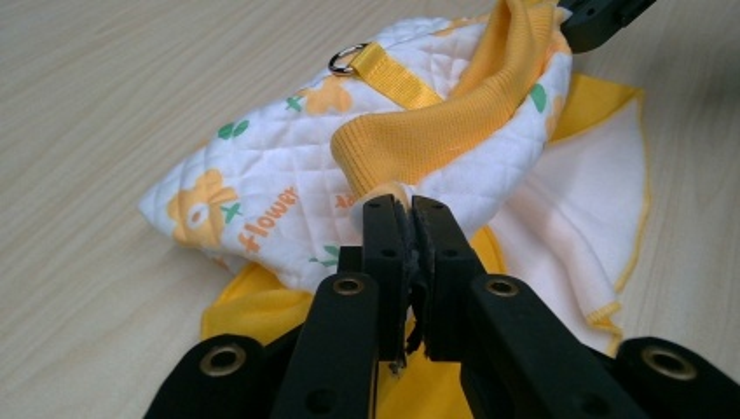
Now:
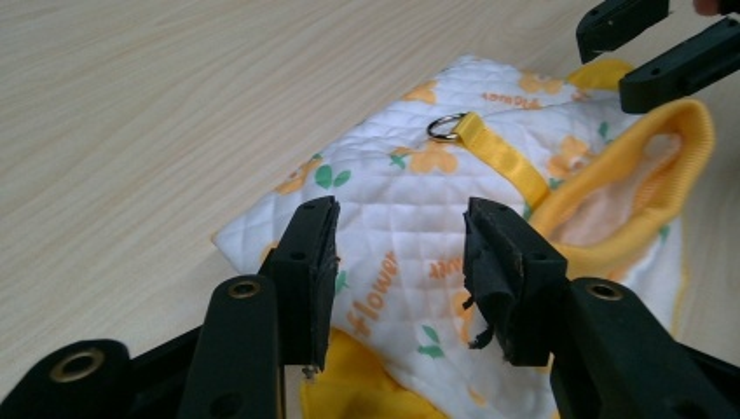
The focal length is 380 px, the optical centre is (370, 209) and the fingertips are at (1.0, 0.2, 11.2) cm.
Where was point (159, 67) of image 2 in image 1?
[102, 71]
